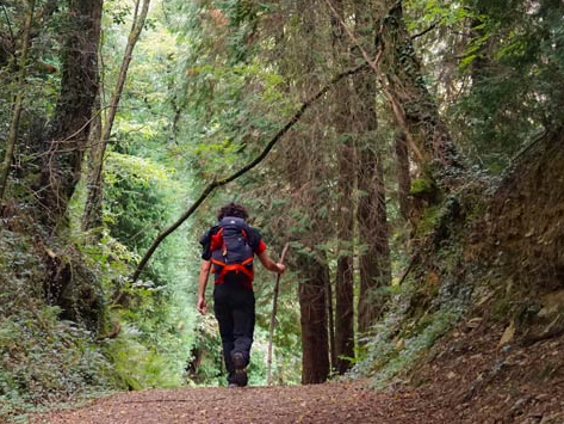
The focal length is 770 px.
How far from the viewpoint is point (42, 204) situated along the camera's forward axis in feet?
37.9

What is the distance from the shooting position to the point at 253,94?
15.5 m

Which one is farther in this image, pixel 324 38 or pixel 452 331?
pixel 324 38

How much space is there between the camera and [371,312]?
51.3 feet

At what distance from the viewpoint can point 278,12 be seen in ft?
49.5

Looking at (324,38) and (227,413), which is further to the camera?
(324,38)

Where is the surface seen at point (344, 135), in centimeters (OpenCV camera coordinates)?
(113, -140, 1404)

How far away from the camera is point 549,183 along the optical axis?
7.54 meters

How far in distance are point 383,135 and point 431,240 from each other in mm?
4641

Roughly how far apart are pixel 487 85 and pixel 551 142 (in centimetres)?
92

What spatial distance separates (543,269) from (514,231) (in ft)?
3.51

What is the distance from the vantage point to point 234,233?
30.8 ft

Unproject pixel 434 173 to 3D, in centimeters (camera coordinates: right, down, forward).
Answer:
(199, -50, 1012)

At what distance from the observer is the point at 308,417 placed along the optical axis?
6.59 metres

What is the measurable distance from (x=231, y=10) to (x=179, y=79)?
2572 millimetres

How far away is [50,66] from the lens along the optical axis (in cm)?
1239

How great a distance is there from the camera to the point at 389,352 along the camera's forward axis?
31.2 ft

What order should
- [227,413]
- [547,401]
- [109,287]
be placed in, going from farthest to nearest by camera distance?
[109,287] → [227,413] → [547,401]

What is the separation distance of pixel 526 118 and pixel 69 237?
7043mm

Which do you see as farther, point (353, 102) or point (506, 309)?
point (353, 102)

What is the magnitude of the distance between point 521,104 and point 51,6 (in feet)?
21.0

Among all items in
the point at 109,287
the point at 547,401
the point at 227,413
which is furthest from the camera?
the point at 109,287

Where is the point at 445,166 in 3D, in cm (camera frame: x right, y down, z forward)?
(211, -59, 1002)
